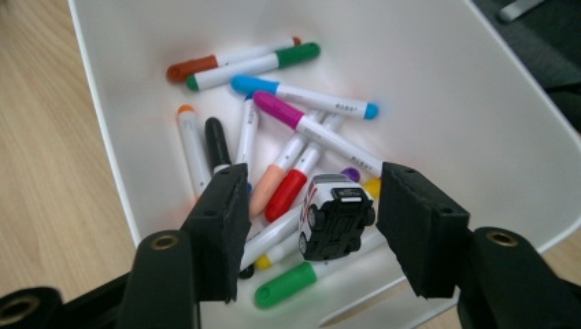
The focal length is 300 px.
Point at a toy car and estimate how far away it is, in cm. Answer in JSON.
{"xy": [336, 214], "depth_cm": 18.8}
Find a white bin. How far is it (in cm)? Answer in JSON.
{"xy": [440, 89], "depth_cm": 19.4}
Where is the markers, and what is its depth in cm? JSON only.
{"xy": [308, 126], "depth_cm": 24.8}
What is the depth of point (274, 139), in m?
0.274
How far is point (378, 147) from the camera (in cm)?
26.5
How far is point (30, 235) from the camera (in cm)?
22.8
